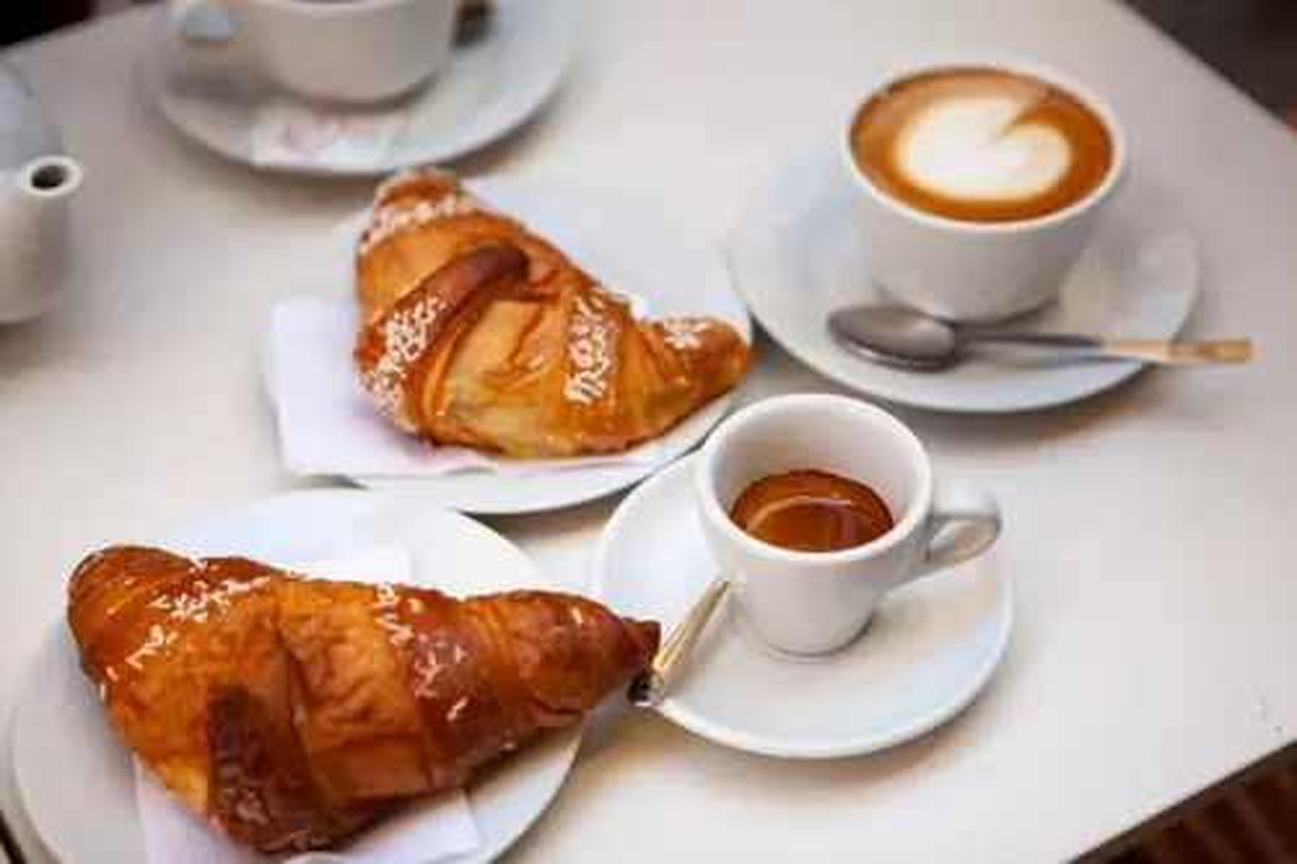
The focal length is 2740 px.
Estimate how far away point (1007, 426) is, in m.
0.839
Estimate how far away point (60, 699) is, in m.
0.740
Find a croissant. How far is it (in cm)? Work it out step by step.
Location: (328, 683)
Edge pixels: (84, 668), (634, 673)
Apparent size = sqrt((634 - 84)^2 + (673 - 668)^2) = 550 px
Actual size ≈ 14.5 cm
Distance = focal length * actual size / apparent size = 2740 * 14.5 / 550 = 72.2 cm
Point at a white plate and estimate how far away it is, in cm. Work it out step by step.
Location: (610, 260)
Edge pixels: (377, 489), (688, 234)
Apparent size = sqrt((688 - 377)^2 + (489 - 234)^2) = 402 px
Actual size ≈ 12.9 cm
Distance = focal length * actual size / apparent size = 2740 * 12.9 / 402 = 87.9 cm
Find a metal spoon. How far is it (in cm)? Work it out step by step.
Location: (953, 343)
Edge pixels: (828, 328), (1249, 354)
Apparent size = sqrt((1249 - 828)^2 + (354 - 328)^2) = 422 px
Actual size ≈ 13.1 cm
Distance = focal length * actual size / apparent size = 2740 * 13.1 / 422 = 85.1 cm
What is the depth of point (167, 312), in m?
0.879
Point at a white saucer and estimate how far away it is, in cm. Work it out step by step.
Location: (278, 533)
Edge pixels: (14, 761), (543, 579)
Apparent size = sqrt((543 - 14)^2 + (761 - 579)^2) = 559 px
Actual size ≈ 15.1 cm
Distance = focal length * actual size / apparent size = 2740 * 15.1 / 559 = 74.0 cm
